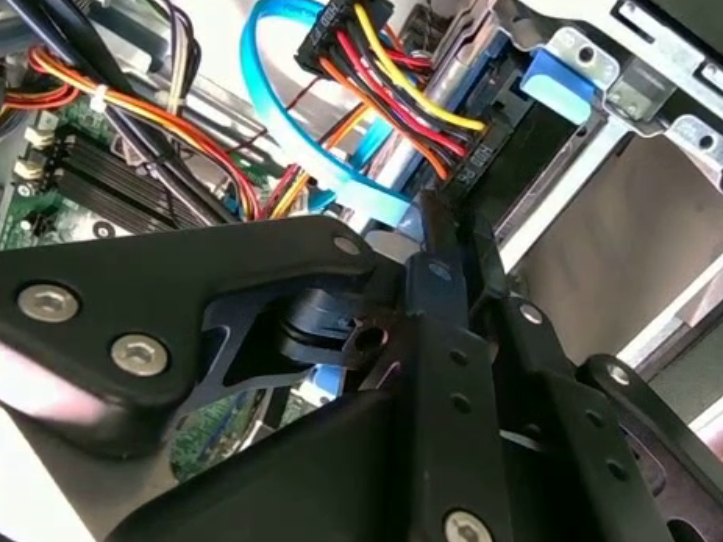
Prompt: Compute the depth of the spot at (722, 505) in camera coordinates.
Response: 9.2 cm

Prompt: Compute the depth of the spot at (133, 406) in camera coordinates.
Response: 6.8 cm

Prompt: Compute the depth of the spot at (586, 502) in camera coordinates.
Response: 7.6 cm

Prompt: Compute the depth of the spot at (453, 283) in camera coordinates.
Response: 12.1 cm

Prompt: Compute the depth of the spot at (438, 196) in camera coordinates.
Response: 15.6 cm

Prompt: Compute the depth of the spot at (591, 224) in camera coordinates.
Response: 27.4 cm

